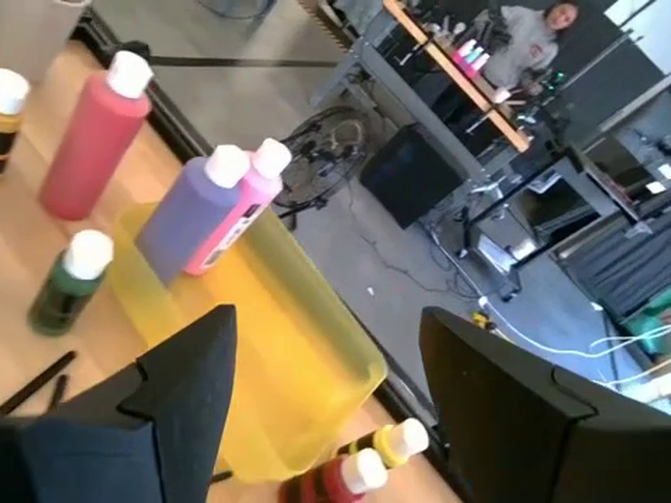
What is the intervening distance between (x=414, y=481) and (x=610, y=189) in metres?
2.946

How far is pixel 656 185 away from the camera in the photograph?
9.664 feet

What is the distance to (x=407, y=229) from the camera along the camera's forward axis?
2.971 meters

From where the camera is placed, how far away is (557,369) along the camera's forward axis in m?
0.077

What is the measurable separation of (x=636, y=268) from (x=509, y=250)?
1.972 meters

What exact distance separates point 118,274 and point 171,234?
6.4cm

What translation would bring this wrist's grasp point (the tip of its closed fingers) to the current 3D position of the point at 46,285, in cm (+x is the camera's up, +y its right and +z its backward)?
(-0.6, -20.0, -18.7)

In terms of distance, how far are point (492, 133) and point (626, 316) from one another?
3244 mm

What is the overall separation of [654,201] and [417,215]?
4.506ft

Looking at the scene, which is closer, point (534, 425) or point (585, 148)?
point (534, 425)

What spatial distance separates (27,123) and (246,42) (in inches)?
117.95

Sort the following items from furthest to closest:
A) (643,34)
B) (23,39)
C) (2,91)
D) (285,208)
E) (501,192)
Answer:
(643,34), (501,192), (285,208), (23,39), (2,91)

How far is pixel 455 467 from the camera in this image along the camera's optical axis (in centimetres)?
53.1

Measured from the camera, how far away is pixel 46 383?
0.305 m

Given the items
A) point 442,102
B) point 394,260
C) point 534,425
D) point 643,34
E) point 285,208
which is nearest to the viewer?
point 534,425

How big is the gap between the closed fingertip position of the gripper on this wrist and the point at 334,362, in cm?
40.8

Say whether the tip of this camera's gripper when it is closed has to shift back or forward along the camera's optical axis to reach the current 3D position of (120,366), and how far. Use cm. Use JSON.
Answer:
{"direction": "forward", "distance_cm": 24.1}

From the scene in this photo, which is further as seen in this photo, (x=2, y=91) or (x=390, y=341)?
(x=390, y=341)

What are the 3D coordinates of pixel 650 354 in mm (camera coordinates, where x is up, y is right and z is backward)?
(-985, 3005, -4645)

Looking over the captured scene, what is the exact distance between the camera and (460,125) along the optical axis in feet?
9.414

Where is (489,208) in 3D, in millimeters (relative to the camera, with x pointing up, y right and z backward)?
(306, 1093, -3359)

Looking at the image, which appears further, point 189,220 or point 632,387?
point 632,387

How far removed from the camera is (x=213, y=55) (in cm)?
263.7

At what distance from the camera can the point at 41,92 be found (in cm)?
45.9

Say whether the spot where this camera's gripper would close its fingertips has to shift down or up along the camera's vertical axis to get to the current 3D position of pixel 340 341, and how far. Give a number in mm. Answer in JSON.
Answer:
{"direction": "down", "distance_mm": 80}

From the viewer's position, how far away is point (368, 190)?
293.8cm

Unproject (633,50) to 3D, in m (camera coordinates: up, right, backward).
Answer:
(1.548, 2.288, -3.704)
